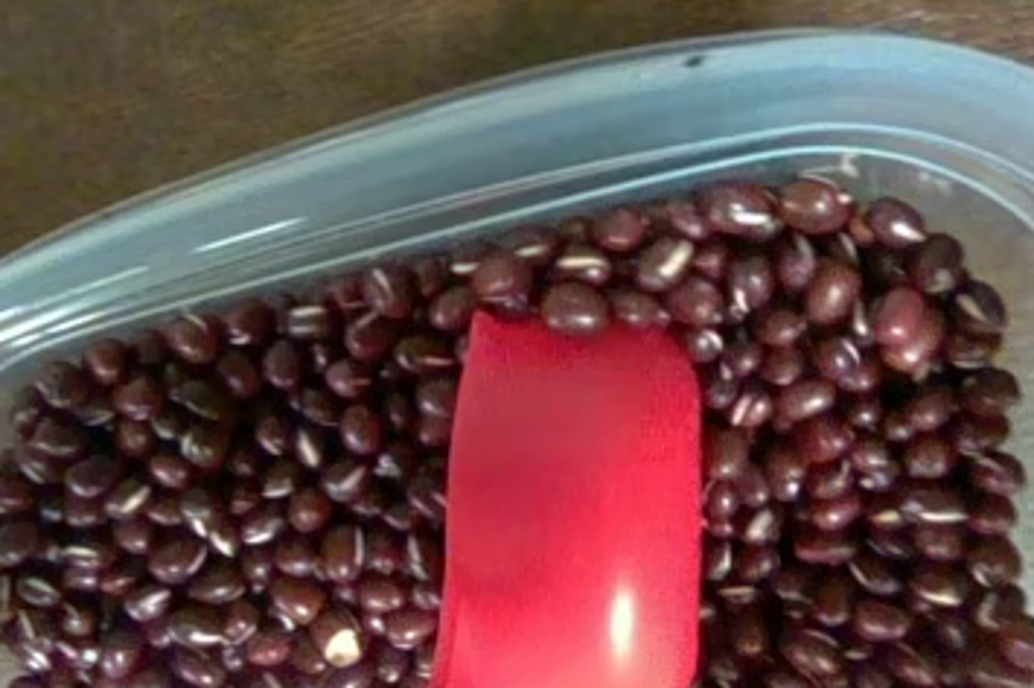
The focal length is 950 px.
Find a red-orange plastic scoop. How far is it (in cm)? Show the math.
Location: (575, 453)
Opposite edges: (446, 529), (696, 551)
Size in pixels = √((696 - 446)² + (551 - 529)²) = 251 px
Real size ≈ 3.2 cm
Depth = focal length · real size / size in pixels = 950 · 3.2 / 251 = 12.1 cm
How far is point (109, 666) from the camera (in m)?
0.133
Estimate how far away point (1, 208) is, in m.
0.185
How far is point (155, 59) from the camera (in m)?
0.170
